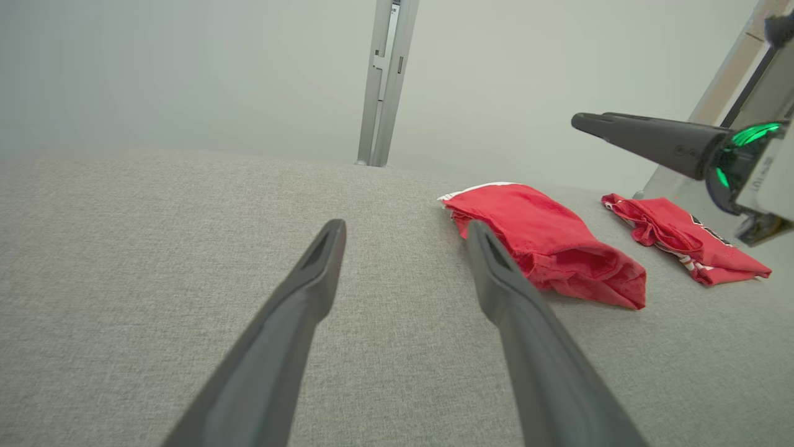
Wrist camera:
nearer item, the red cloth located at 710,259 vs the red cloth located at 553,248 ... the red cloth located at 553,248
